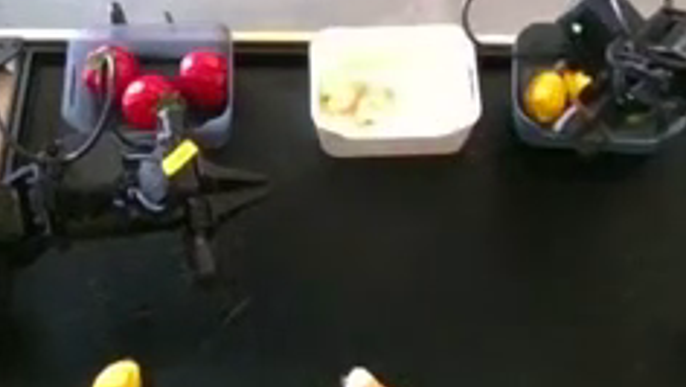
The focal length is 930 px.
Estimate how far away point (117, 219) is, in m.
0.90
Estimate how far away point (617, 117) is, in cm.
100.6
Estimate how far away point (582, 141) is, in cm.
99.9
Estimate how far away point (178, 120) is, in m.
0.93
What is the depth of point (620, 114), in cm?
100.5
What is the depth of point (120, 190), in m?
0.89
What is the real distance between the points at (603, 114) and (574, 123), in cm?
3.4
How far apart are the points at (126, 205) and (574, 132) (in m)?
0.48
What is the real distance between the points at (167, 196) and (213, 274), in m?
0.09
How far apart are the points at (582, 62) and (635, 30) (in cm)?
10.6
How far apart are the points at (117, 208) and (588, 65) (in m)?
0.50
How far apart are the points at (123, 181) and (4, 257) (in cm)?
12.9
